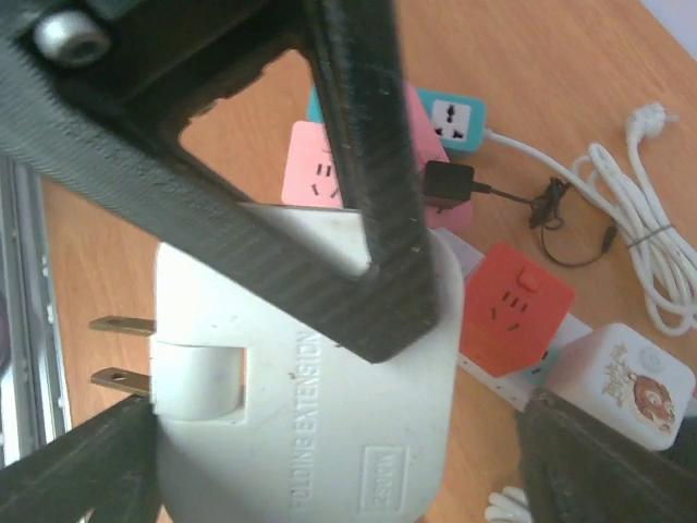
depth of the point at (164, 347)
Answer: Approximately 7.6 centimeters
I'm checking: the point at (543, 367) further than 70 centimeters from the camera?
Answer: No
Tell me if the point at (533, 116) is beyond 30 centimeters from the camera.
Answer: Yes
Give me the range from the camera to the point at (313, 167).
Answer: Approximately 29.2 centimeters
